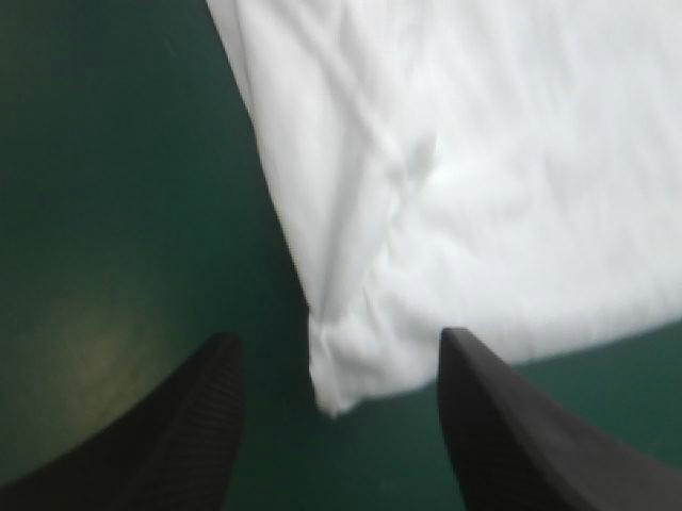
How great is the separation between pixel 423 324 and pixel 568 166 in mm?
89

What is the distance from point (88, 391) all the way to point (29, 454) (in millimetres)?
31

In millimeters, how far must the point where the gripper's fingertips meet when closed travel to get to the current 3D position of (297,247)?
59

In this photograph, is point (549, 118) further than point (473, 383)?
Yes

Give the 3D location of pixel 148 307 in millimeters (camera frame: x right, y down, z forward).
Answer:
(-72, 30, 202)

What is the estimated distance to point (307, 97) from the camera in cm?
16.9

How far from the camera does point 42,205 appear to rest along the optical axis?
0.655 ft

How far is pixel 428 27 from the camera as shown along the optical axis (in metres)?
0.203

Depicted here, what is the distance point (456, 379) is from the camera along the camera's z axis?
0.103 meters

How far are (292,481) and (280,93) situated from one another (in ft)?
0.476

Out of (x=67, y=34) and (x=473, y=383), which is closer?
(x=473, y=383)

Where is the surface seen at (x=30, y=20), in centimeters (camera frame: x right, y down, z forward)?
(-11.3, -7.7, 19.6)

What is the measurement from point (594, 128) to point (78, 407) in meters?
0.225

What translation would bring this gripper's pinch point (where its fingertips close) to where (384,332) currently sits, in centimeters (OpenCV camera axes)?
(1.4, 0.2, 5.0)

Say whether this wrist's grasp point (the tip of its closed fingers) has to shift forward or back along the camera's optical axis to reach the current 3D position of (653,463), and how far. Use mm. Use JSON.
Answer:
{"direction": "back", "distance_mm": 52}

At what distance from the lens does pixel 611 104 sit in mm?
209

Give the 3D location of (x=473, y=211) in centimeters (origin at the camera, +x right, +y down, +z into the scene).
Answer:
(5.0, -0.7, 19.3)

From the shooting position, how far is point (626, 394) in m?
0.208

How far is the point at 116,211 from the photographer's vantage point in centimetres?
20.1

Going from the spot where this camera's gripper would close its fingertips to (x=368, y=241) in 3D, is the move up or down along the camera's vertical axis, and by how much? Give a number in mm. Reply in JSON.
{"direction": "up", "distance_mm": 28}

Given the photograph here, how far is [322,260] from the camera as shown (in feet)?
0.549

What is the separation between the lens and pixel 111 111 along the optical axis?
0.199 m

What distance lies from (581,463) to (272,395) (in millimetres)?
151

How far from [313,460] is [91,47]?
0.582 ft
